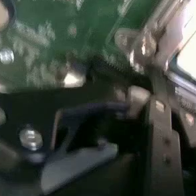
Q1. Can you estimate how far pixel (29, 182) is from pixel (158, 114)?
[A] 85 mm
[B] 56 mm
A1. [B] 56 mm

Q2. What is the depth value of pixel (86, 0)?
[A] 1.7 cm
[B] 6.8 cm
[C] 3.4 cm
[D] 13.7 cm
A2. [D] 13.7 cm

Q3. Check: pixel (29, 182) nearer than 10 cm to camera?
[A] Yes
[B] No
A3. [A] Yes

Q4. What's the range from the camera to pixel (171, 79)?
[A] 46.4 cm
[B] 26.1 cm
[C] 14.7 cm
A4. [C] 14.7 cm

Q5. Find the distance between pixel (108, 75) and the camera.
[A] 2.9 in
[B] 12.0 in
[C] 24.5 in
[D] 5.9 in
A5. [D] 5.9 in

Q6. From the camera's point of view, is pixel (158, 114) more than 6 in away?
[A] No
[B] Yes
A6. [A] No

